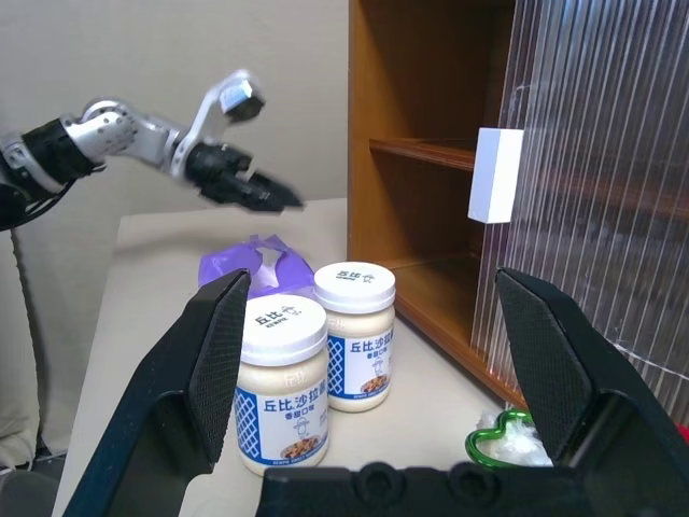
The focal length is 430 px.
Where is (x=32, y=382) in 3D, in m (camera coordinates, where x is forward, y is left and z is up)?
(0.922, 0.672, -0.277)

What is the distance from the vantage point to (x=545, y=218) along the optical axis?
234mm

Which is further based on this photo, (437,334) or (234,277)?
(437,334)

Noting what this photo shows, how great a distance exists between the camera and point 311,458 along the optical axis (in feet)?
0.773

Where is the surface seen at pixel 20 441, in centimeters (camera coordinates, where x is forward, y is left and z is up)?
(94.7, 71.7, -41.6)

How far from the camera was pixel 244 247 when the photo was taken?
15.09 inches

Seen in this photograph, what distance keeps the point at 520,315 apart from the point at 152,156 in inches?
16.71

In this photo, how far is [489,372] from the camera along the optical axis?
287 mm

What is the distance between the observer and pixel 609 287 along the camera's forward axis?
20.7 cm

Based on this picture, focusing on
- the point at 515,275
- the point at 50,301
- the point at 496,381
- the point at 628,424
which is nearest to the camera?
the point at 628,424

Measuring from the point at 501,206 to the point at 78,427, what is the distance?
11.58 inches

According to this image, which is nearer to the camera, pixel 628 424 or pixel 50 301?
pixel 628 424

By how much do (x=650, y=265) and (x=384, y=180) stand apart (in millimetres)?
271

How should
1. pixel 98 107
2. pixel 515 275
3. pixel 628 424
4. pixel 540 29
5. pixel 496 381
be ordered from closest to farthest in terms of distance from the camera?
1. pixel 628 424
2. pixel 515 275
3. pixel 540 29
4. pixel 496 381
5. pixel 98 107

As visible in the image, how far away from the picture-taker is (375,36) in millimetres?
384

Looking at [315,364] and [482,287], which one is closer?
[315,364]

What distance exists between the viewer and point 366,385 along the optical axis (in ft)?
0.910

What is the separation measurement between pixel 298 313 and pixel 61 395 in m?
1.013

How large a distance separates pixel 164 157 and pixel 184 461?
41.3 cm

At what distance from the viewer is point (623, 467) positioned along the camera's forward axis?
0.066 m

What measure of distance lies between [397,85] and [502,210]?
0.697ft

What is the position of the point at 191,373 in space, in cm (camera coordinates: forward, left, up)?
(7.0, 2.4, -1.9)

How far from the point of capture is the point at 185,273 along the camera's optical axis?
0.488m
